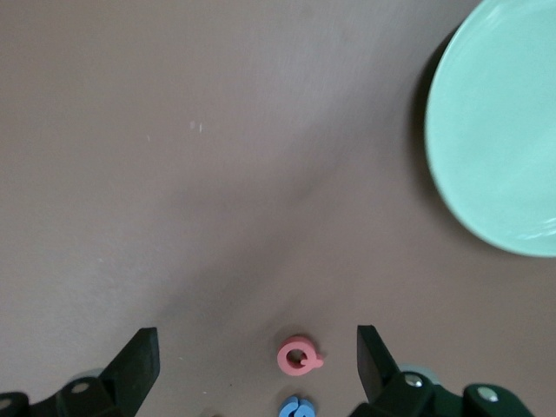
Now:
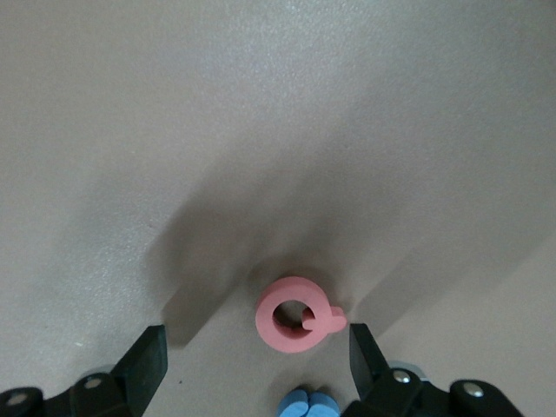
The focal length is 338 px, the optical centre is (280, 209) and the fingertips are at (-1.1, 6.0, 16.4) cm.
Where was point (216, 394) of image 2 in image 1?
[248, 394]
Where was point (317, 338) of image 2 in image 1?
[307, 369]
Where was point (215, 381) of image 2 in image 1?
[249, 387]
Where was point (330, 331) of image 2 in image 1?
[315, 366]
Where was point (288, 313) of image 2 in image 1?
[293, 355]
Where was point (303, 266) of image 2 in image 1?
[304, 331]
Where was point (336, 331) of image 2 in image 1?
[318, 367]
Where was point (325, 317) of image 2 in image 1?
[312, 359]
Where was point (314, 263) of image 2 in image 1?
[310, 331]
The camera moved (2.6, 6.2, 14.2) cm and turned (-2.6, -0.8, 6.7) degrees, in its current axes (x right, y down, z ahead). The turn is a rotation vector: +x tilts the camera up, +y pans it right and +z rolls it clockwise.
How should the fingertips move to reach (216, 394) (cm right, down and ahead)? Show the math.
Same point in image 1: (248, 394)
Lens distortion: small
Without the rotation = (248, 394) rotated by (2.6, 0.8, -6.7) degrees = (274, 377)
Parallax in x = 274 - 216 = 58 px
Pixels from centre = 274 - 280 = -6 px
Depth = (focal length * move right - pixels from centre * move ahead) / parallax = (338 * 2.6 - (-6) * 14.2) / 58 = (878.8 - (-85.2)) / 58 = 964 / 58 = 16.6 cm
Right of the camera = (x - centre x) * depth / focal length = (216 - 280) * 16.6 / 338 = -3.1 cm
Down from the camera = (y - centre y) * depth / focal length = (394 - 209) * 16.6 / 338 = 9.1 cm
From the fingertips = (right, down, depth) - fingertips = (-3.1, 9.1, 16.6) - (-1.1, 6.0, 16.4) = (-2.0, 3.1, 0.2) cm
Between the fingers? no
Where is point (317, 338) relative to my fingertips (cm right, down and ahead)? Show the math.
Same point in image 1: (307, 369)
Lens distortion: small, but the parallax is too slight for a reliable depth
Depth by eye: about 14.7 cm
Right of the camera = (x - centre x) * depth / focal length = (317 - 280) * 14.7 / 338 = 1.6 cm
Down from the camera = (y - centre y) * depth / focal length = (338 - 209) * 14.7 / 338 = 5.6 cm
From the fingertips = (right, down, depth) - fingertips = (1.6, 5.6, 14.7) - (-1.1, 6.0, 16.4) = (2.7, -0.4, -1.7) cm
Between the fingers? maybe
